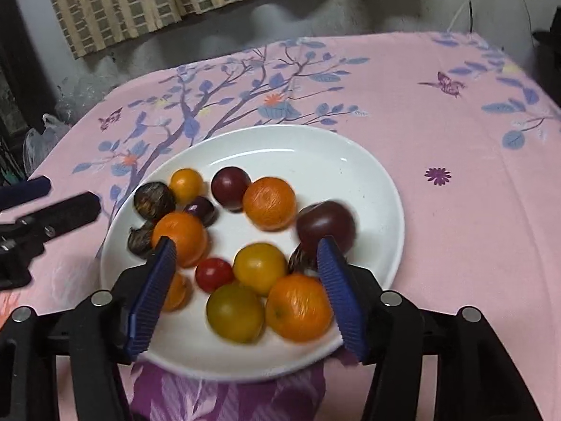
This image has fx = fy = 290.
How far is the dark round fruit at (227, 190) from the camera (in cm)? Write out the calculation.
Actual size: about 3.7 cm
Edge pixels: (222, 205), (236, 167)
Size in the image = sqrt((236 - 222)^2 + (205 - 167)^2) = 40 px
Distance from the camera = focal length * actual size / size in the image = 290 * 3.7 / 40 = 26.8 cm
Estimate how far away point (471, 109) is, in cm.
28.1
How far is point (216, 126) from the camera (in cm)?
41.3
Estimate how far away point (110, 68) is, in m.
1.22
